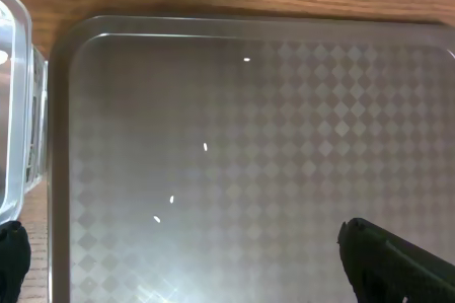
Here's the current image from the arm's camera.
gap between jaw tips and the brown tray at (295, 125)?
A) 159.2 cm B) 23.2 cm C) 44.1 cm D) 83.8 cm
B) 23.2 cm
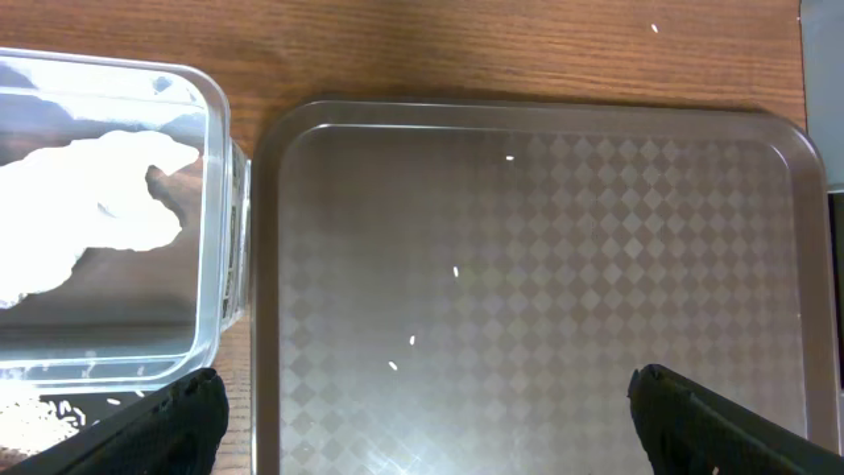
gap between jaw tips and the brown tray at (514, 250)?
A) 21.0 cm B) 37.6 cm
A) 21.0 cm
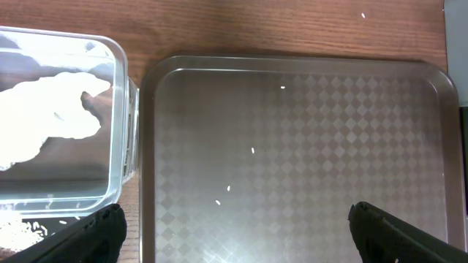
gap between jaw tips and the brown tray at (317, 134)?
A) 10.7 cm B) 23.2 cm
B) 23.2 cm
